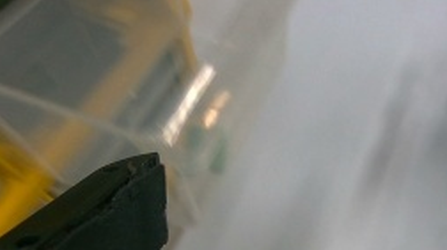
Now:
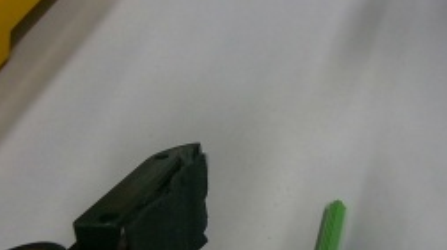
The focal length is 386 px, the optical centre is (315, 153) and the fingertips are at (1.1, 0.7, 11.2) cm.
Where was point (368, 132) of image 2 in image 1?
[376, 242]
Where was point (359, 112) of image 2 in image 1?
[371, 229]
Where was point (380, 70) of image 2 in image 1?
[385, 201]
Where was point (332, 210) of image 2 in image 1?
out of view
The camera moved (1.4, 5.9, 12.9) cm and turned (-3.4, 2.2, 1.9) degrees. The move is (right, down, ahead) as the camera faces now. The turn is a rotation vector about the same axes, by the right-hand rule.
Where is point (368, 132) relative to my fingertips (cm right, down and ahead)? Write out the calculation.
In image 1: (376, 242)
Lens distortion: small
With the camera's turn undone = (376, 242) rotated by (3.4, -2.2, -1.9) degrees = (363, 216)
Parallax in y = 216 - 132 = 84 px
Pixels from centre = 216 - 153 = 63 px
Depth = (focal length × move down - pixels from centre × move ahead) / parallax = (386 × 5.9 - 63 × 12.9) / 84 = (2277.4 - 812.7) / 84 = 1464.7 / 84 = 17.4 cm
Right of the camera = (x - centre x) × depth / focal length = (368 - 315) × 17.4 / 386 = 2.4 cm
Down from the camera = (y - centre y) × depth / focal length = (132 - 153) × 17.4 / 386 = -0.9 cm
From the fingertips = (right, down, depth) - fingertips = (2.4, -0.9, 17.4) - (1.1, 0.7, 11.2) = (1.3, -1.6, 6.2) cm
Between the fingers? no
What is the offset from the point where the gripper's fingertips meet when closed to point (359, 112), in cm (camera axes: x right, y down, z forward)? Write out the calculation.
In image 1: (371, 229)
Lens distortion: small
With the camera's turn undone = (371, 229) rotated by (3.4, -2.2, -1.9) degrees = (358, 204)
Parallax in y = 204 - 112 = 92 px
Pixels from centre = 204 - 153 = 51 px
Depth = (focal length × move down - pixels from centre × move ahead) / parallax = (386 × 5.9 - 51 × 12.9) / 92 = (2277.4 - 657.9) / 92 = 1619.5 / 92 = 17.6 cm
Right of the camera = (x - centre x) × depth / focal length = (359 - 315) × 17.6 / 386 = 2.0 cm
Down from the camera = (y - centre y) × depth / focal length = (112 - 153) × 17.6 / 386 = -1.9 cm
From the fingertips = (right, down, depth) - fingertips = (2.0, -1.9, 17.6) - (1.1, 0.7, 11.2) = (0.9, -2.6, 6.4) cm
Between the fingers? no
